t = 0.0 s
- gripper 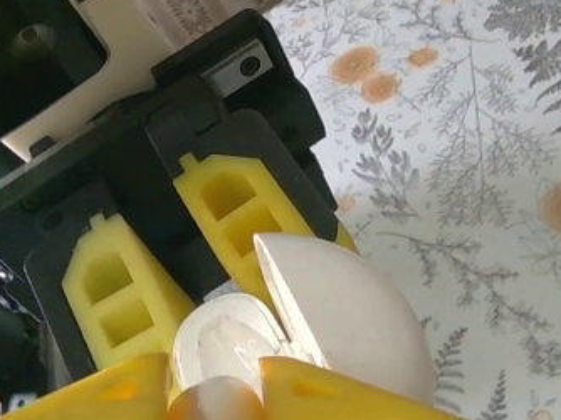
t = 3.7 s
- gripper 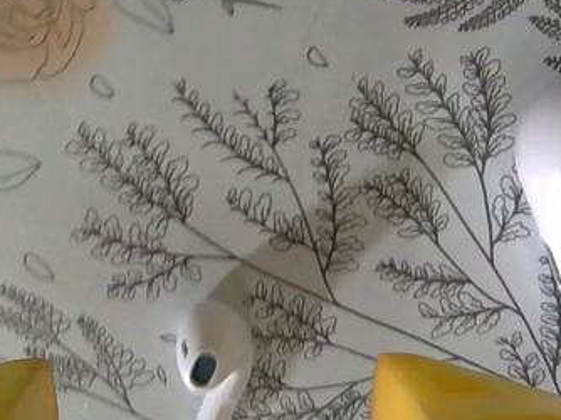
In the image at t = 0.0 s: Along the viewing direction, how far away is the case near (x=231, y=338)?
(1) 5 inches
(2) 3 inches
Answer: (1) 5 inches
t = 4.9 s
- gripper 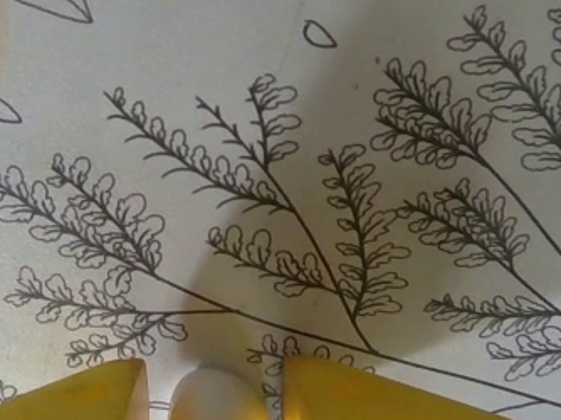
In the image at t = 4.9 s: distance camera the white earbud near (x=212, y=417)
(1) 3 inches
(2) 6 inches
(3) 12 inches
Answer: (1) 3 inches
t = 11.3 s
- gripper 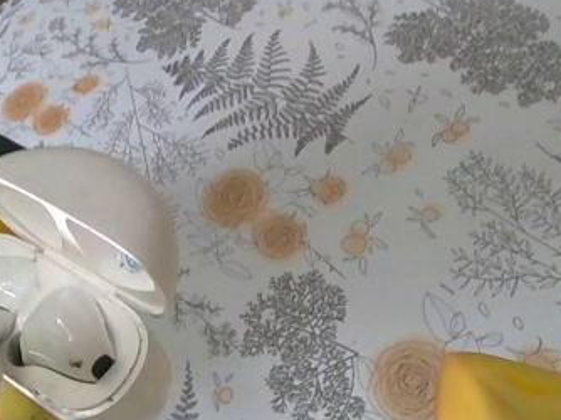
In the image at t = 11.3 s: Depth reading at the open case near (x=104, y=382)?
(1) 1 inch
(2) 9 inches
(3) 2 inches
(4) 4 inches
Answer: (4) 4 inches
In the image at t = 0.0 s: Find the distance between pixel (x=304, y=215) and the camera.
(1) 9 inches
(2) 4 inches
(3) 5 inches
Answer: (3) 5 inches
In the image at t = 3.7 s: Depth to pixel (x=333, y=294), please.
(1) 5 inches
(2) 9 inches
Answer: (1) 5 inches
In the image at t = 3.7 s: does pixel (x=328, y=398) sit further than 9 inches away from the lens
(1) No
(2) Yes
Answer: (1) No
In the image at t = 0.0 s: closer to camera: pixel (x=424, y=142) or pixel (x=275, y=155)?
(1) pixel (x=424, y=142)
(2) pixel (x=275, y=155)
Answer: (2) pixel (x=275, y=155)
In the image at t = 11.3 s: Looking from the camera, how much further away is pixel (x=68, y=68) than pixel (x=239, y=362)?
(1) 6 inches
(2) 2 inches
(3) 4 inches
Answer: (1) 6 inches
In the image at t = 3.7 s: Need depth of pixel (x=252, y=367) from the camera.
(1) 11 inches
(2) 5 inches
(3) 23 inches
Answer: (2) 5 inches
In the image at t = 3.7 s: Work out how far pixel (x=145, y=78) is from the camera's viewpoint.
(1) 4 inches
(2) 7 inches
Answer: (1) 4 inches
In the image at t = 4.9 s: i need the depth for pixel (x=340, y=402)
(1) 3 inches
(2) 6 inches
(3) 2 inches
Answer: (1) 3 inches
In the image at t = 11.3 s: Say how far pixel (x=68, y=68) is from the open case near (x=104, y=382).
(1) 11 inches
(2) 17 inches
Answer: (2) 17 inches
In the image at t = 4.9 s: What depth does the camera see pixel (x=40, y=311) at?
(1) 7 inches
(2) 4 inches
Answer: (2) 4 inches
